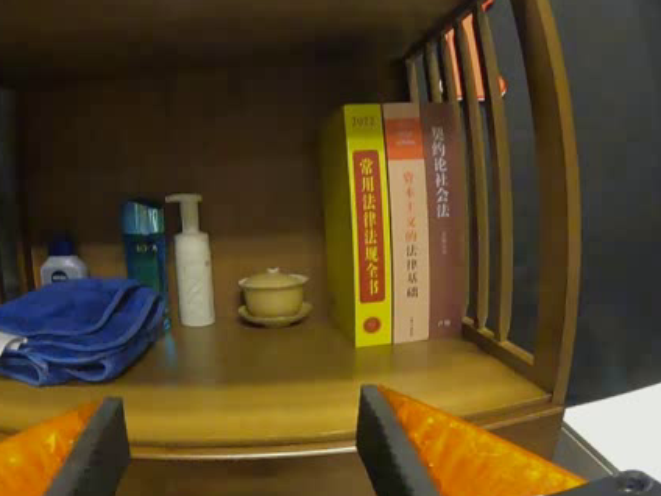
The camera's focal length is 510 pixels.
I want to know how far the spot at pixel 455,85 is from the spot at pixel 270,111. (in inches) Approximately 9.9in.
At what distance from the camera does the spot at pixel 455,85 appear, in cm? Around 53.2cm.
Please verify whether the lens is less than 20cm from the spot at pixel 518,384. no
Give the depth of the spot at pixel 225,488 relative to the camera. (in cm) It's about 32.4cm away.
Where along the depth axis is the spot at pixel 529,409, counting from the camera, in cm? About 34.4cm.
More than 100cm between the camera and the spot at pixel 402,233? no
